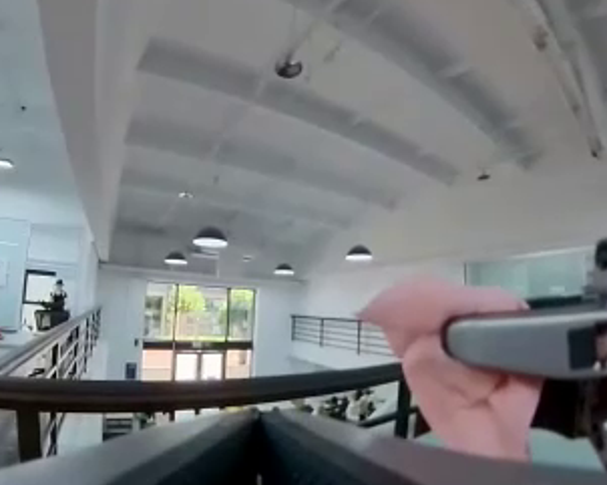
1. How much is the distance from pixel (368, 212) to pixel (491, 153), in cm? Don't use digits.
three hundred twenty-seven centimetres
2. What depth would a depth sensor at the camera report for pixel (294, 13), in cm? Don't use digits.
two hundred forty-eight centimetres
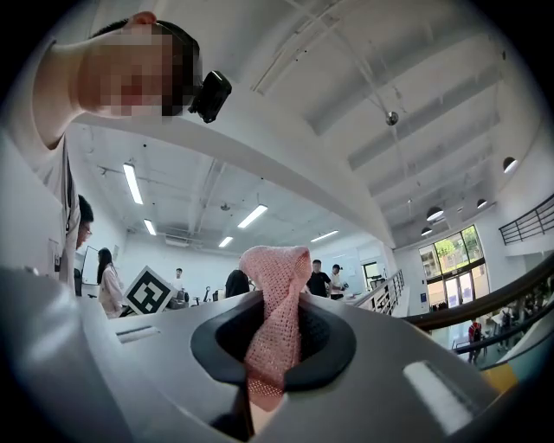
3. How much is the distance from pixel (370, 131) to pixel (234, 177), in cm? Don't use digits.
three hundred forty centimetres
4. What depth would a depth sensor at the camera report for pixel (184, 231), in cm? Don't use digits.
five hundred ten centimetres
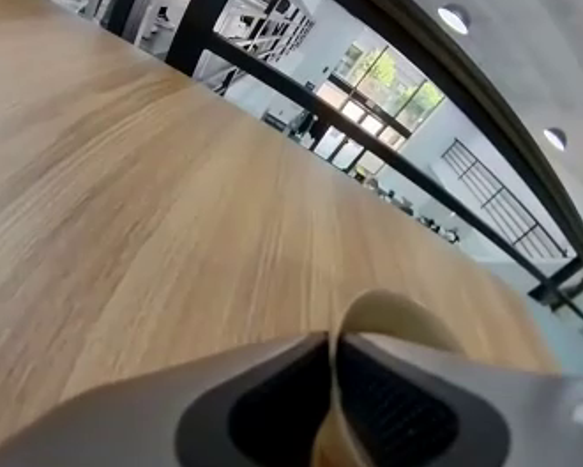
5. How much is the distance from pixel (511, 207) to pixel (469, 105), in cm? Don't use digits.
six hundred ninety-eight centimetres
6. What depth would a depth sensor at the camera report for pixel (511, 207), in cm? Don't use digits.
five hundred twenty-three centimetres
